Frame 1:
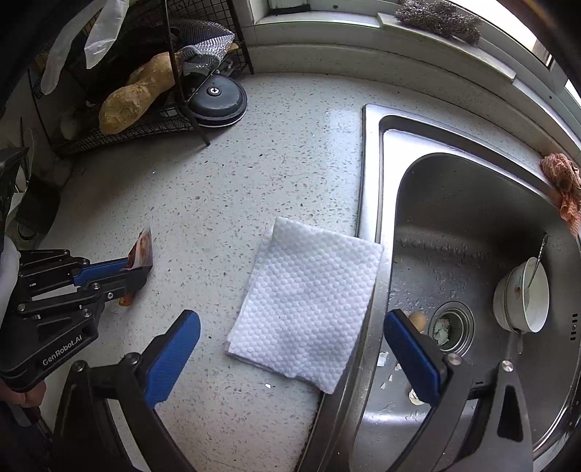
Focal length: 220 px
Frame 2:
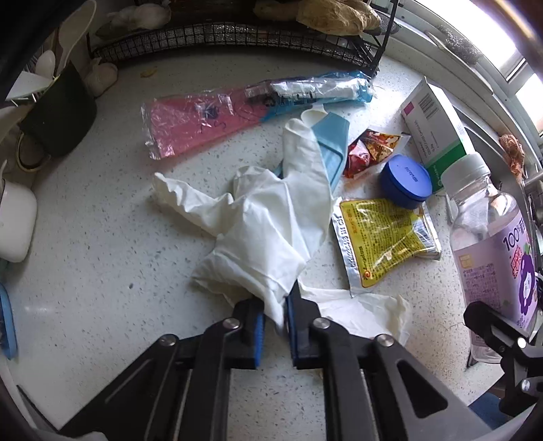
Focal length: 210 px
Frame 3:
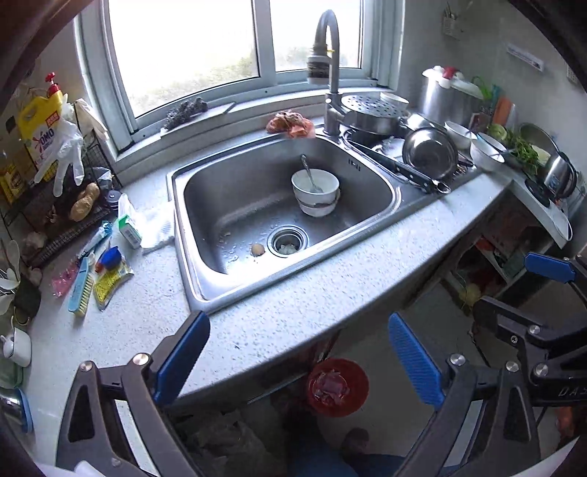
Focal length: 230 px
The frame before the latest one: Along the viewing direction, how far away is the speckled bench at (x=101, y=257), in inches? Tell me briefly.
4.6 in.
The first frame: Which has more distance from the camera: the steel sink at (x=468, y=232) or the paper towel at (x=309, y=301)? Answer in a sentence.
It would be the steel sink.
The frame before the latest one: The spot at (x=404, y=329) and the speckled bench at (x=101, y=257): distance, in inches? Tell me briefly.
~9.6 in
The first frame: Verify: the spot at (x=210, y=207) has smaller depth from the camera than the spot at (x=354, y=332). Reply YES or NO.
NO
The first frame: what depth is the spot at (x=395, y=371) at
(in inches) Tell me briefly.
Somewhere near 11.0 in.
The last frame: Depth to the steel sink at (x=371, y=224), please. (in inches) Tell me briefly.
13.5 in, roughly.
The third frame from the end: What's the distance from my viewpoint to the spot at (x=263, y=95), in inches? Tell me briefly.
8.4 in, roughly.
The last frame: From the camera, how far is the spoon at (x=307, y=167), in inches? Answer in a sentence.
The depth is 23.7 in.
